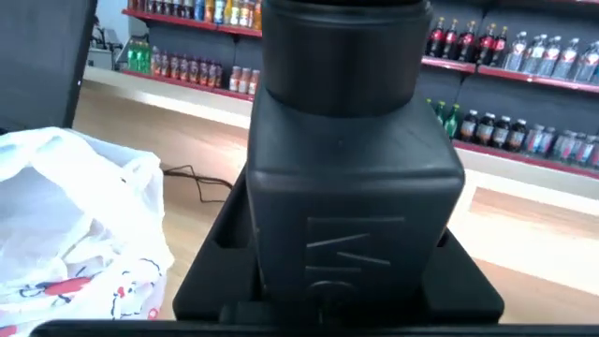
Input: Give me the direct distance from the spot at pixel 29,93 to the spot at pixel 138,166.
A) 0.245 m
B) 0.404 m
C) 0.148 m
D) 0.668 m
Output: A) 0.245 m
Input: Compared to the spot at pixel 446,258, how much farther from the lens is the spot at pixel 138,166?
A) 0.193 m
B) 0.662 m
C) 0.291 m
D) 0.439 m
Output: C) 0.291 m
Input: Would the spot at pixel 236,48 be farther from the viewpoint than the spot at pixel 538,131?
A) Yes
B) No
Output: A) Yes
